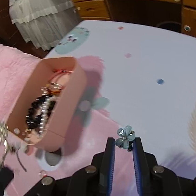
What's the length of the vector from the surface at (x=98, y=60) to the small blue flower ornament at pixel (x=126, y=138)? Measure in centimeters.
That's roughly 21 centimetres.
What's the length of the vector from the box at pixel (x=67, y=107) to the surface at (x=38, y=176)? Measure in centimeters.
That's roughly 14 centimetres.
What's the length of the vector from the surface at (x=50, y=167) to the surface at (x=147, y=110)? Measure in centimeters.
That's roughly 19 centimetres.
